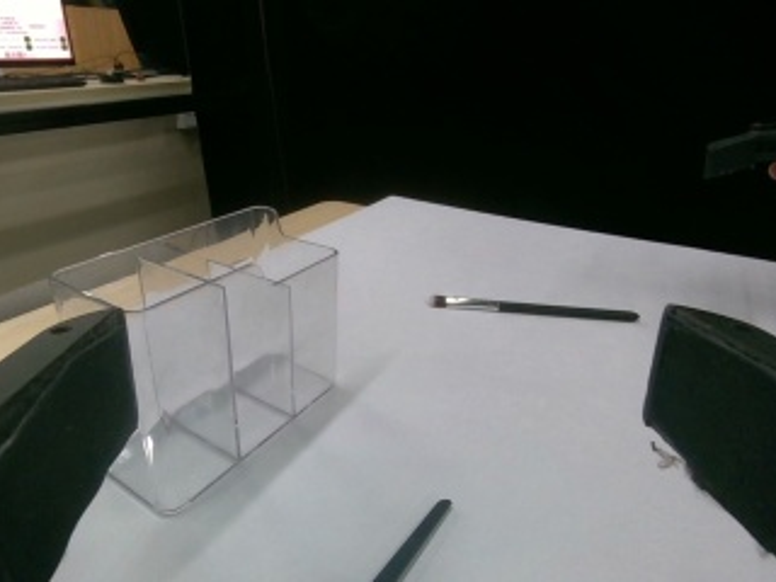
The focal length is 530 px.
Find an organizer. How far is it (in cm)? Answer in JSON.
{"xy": [221, 289], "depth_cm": 21.4}
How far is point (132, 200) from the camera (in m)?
1.666
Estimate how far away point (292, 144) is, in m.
1.488
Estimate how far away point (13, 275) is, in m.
1.414
